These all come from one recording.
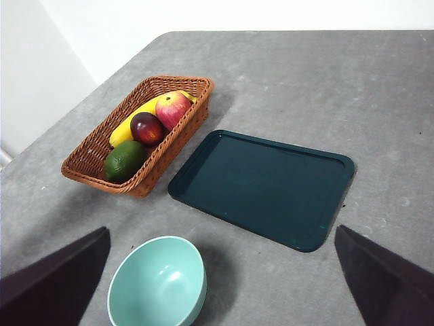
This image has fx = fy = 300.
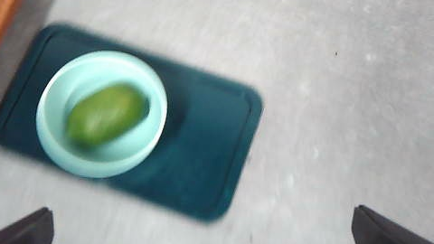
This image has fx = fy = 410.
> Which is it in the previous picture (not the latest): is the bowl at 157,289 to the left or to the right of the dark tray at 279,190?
Left
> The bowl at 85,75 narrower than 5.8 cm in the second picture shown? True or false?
False
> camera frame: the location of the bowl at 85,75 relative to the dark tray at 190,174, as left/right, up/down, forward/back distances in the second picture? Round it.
Left 10 cm, up 10 cm, back 3 cm
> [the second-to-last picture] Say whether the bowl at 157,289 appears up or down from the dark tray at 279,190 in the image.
Down
